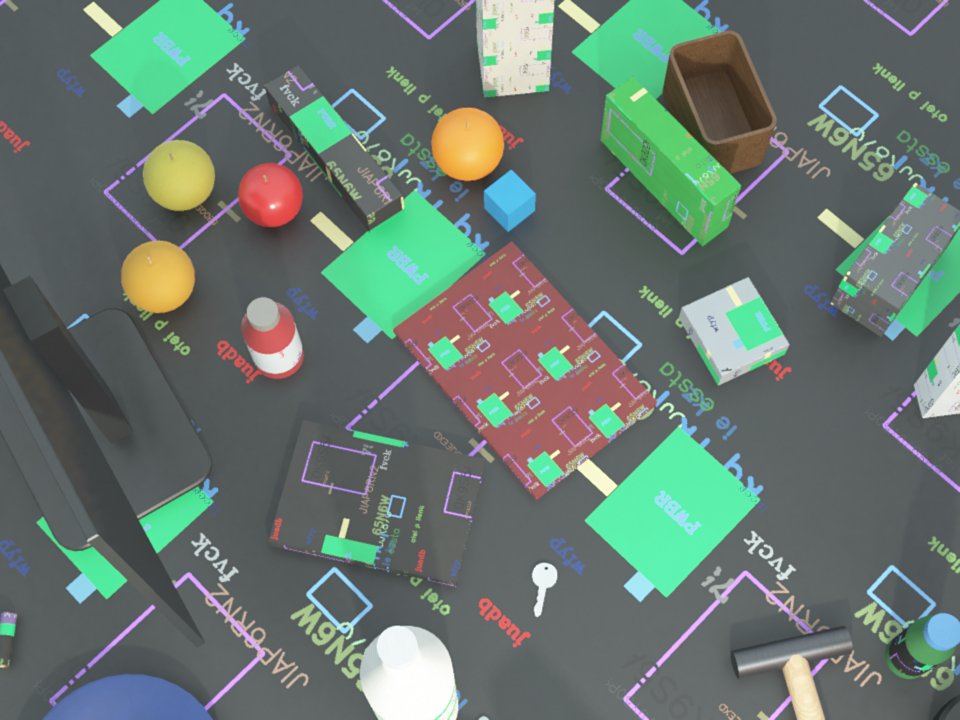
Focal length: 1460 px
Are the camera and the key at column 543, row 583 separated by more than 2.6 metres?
no

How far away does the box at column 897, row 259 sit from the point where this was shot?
Approximately 1.46 metres.

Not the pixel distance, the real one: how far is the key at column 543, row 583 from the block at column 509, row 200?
I get 0.40 metres.

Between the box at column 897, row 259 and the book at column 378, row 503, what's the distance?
Somewhere around 0.57 metres.

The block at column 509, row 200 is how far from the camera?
That's 1.52 metres.

